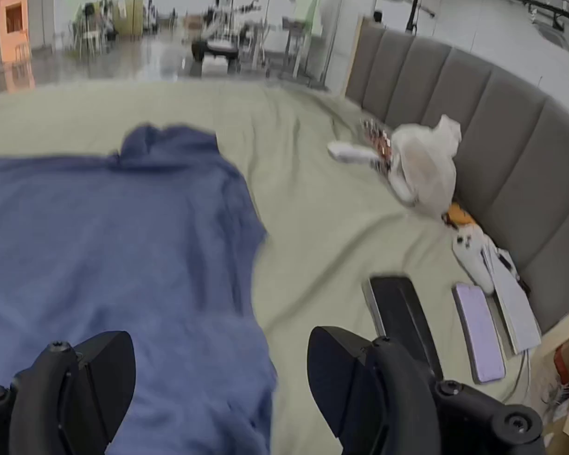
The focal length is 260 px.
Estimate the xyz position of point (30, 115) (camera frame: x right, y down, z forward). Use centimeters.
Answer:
(-69.6, -31.8, 44.9)

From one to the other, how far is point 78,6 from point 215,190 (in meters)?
7.698

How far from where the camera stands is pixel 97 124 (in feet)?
1.538

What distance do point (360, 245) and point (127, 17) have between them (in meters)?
7.433

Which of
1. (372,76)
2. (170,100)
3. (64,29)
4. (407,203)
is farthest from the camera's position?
(64,29)

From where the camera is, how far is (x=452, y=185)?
1.535ft

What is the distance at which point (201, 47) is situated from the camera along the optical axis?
3.105 m

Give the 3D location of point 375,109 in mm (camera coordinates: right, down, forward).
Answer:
(350, -422, 882)

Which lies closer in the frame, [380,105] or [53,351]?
[53,351]

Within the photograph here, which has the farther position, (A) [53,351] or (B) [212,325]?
(B) [212,325]

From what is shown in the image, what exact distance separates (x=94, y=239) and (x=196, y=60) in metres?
4.032

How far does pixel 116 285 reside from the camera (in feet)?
0.774

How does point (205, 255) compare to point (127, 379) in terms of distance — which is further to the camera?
point (205, 255)

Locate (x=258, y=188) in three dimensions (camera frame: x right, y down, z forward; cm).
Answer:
(-4.2, -6.2, 42.1)

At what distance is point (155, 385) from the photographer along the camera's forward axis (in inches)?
7.25

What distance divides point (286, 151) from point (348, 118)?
384 millimetres

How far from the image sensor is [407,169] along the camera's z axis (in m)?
0.508

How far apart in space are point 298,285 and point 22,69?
6.124m

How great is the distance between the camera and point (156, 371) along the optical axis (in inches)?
7.60

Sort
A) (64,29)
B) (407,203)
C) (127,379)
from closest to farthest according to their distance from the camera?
(127,379) < (407,203) < (64,29)

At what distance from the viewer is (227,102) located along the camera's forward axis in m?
0.701

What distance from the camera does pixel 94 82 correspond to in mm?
700

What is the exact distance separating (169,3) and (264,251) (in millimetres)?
7198
